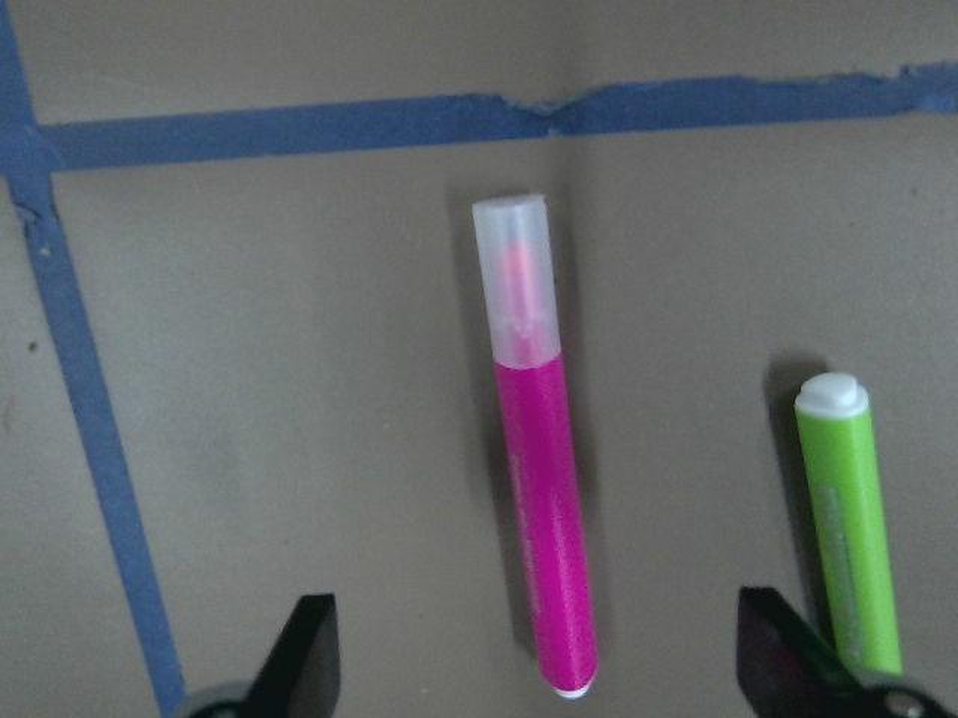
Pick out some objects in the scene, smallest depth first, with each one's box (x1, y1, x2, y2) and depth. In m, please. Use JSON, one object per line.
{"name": "blue tape", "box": [34, 64, 958, 171], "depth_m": 0.144}
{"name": "pink marker", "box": [473, 194, 597, 699], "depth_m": 0.148}
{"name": "green marker", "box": [795, 372, 901, 675], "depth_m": 0.155}
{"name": "blue tape", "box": [0, 0, 184, 717], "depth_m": 0.156}

